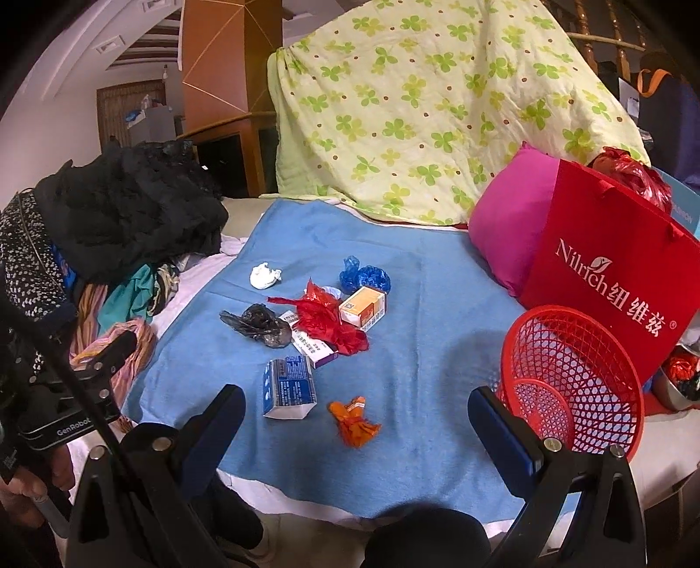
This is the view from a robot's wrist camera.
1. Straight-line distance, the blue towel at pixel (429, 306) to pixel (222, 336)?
That's roughly 405 mm.
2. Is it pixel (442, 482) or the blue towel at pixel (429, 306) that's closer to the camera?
The closer one is pixel (442, 482).
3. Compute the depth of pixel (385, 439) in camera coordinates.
Roughly 317 mm.
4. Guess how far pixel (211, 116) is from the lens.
Approximately 809 mm.
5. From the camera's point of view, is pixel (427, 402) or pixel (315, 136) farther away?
Pixel (315, 136) is the more distant one.
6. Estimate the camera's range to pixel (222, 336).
Around 476 mm.
